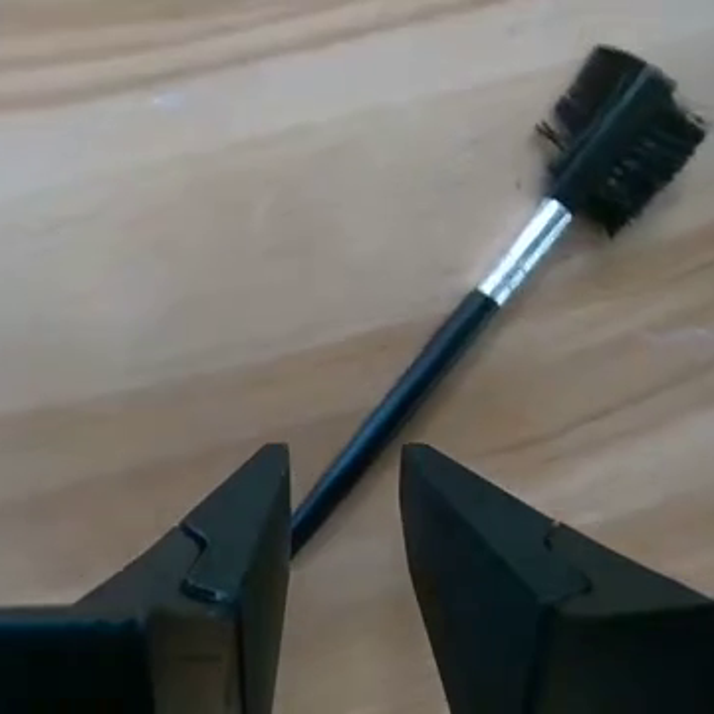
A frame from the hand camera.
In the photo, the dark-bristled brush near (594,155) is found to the right of the gripper.
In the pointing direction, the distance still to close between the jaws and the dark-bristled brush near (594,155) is 2.8 centimetres.
